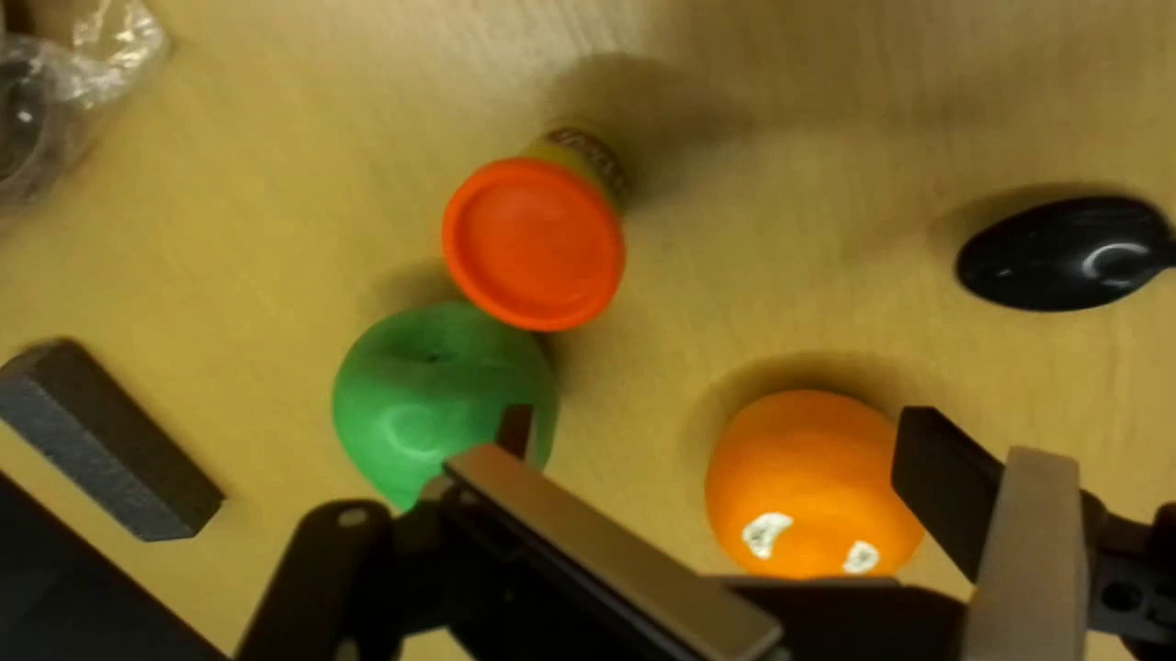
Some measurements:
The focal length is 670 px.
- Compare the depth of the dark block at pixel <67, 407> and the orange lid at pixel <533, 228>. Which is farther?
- the dark block
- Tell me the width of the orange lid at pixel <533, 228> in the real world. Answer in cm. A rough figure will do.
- 5 cm
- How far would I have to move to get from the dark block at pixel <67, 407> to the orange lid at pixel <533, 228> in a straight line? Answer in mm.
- 302 mm
